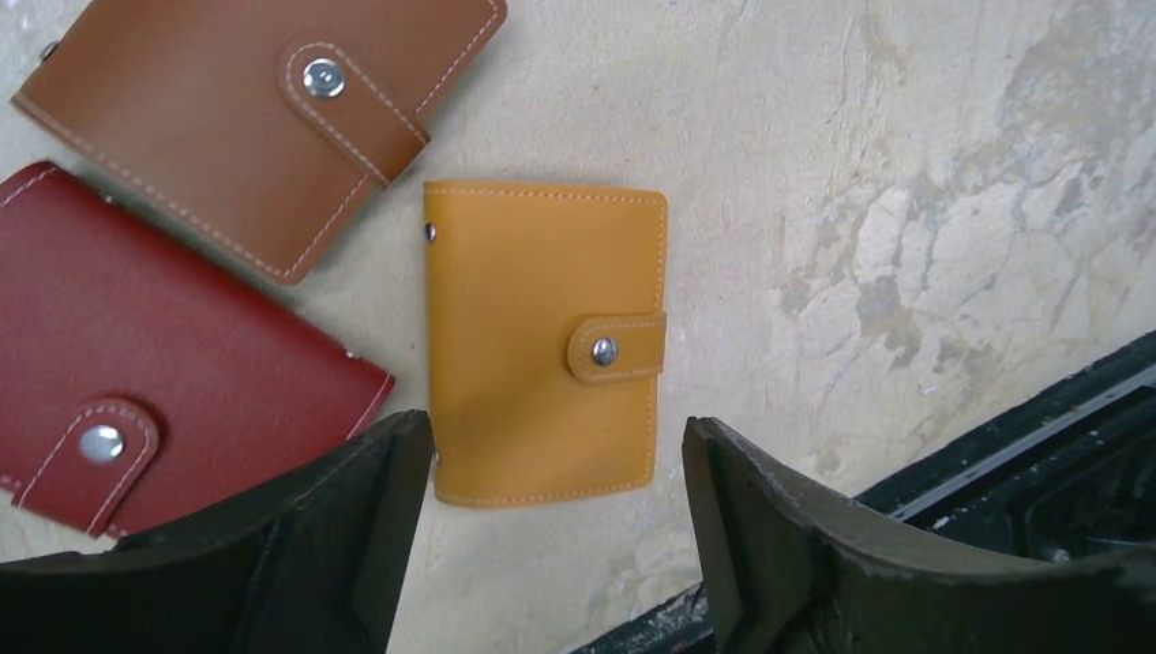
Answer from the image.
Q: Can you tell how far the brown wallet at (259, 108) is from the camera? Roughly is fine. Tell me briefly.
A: Looks like 15 centimetres.
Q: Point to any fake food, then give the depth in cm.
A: This photo doesn't show any fake food.
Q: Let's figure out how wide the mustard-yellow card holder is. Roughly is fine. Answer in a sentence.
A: It's about 8 centimetres across.
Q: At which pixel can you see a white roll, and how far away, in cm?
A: I don't see a white roll.
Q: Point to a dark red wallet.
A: (149, 341)
